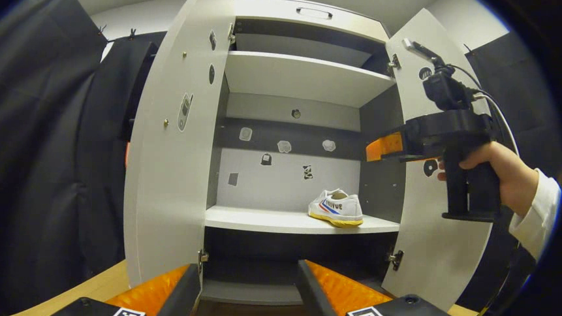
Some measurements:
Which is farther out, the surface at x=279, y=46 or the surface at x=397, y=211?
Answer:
The surface at x=279, y=46 is the more distant one.
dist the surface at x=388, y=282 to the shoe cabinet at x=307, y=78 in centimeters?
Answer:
About 69.4 cm apart.
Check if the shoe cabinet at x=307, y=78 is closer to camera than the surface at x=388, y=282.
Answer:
no
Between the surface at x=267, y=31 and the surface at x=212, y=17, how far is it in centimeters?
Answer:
About 37.2 cm, straight-line.
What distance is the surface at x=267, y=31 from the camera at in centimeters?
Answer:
About 57.4 cm.
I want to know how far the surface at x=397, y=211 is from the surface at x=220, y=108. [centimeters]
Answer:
About 59.4 cm apart.
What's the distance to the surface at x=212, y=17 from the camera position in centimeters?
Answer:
26.8 cm.
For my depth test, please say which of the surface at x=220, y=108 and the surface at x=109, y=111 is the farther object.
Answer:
The surface at x=109, y=111.
